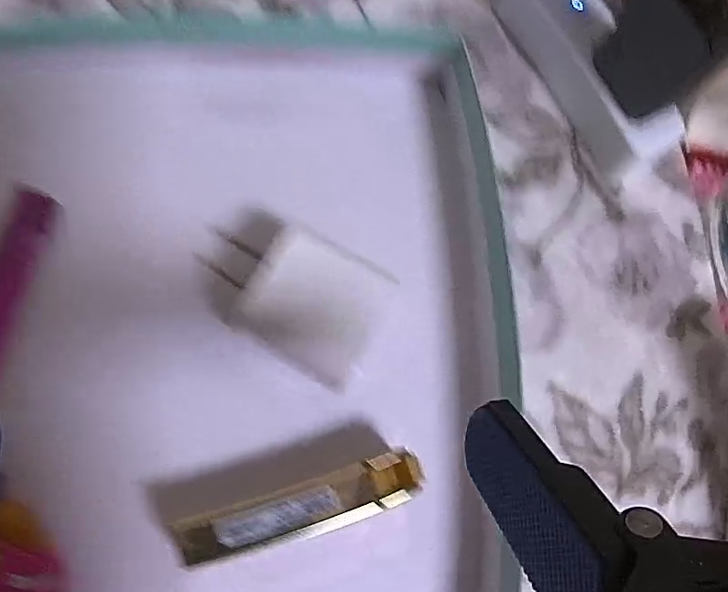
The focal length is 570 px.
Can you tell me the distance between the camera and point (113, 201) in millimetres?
201

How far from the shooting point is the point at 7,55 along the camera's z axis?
193mm

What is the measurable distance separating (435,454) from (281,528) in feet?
0.215

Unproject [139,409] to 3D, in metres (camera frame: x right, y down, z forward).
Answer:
(-0.077, 0.041, 0.184)

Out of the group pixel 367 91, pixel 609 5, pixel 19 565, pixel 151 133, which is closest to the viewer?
pixel 19 565

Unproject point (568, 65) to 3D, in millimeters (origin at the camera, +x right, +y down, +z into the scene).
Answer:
(105, -107, 248)

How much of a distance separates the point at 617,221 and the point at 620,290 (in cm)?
3.4

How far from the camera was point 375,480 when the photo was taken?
6.99 inches

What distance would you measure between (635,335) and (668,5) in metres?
0.140

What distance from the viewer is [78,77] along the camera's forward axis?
0.210 metres

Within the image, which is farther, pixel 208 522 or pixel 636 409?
pixel 636 409

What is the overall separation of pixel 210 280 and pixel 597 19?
0.231 meters

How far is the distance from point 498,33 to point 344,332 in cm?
18.9

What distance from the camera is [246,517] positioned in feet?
0.546

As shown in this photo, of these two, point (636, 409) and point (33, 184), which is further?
point (636, 409)

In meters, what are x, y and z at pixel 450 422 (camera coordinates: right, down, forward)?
(0.034, 0.047, 0.208)

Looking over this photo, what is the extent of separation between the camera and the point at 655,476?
0.223m

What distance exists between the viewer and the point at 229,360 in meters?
0.196

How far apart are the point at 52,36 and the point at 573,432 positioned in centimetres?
27.3

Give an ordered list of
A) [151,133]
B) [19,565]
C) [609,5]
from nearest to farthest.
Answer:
[19,565]
[151,133]
[609,5]

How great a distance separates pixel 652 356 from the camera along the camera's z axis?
9.37 inches

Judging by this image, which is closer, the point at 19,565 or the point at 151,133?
the point at 19,565

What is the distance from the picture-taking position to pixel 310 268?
182 mm
